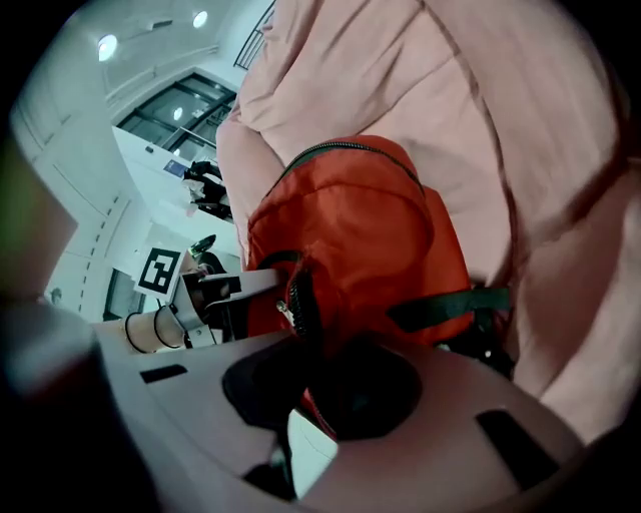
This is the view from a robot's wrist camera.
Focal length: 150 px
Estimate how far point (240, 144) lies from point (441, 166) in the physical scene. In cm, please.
37.0 cm
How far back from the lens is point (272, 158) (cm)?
28.8 cm
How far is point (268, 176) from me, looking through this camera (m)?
0.293 m
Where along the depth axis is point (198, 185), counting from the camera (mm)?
2000 mm
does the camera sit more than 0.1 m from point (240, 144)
yes
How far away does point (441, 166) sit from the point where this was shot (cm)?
13.1 cm
